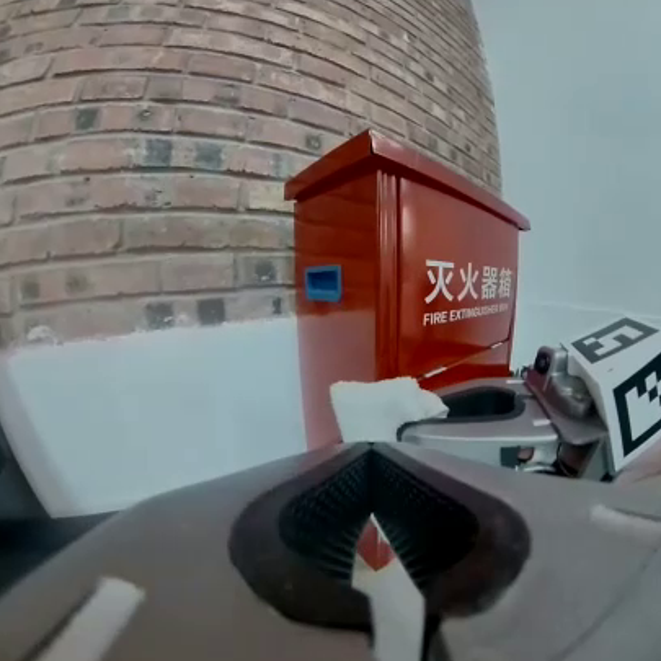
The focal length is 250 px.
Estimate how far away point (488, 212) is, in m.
0.299
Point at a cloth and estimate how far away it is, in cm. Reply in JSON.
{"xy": [377, 405], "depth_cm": 16.3}
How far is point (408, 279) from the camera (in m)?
0.219
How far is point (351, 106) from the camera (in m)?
0.426
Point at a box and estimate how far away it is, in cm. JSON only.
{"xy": [403, 294], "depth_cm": 21.7}
